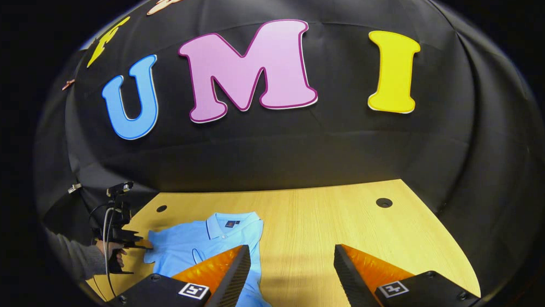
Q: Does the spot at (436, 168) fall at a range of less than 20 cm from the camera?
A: Nope.
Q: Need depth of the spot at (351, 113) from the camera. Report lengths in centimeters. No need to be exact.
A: Approximately 44 cm.
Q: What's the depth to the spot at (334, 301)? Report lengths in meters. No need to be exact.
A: Approximately 0.18 m.
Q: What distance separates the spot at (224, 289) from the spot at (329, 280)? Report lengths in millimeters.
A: Approximately 275 mm.
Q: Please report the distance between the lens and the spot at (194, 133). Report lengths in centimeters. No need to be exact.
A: Approximately 51 cm.
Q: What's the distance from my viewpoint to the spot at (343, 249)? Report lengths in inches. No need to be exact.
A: Approximately 4 in.
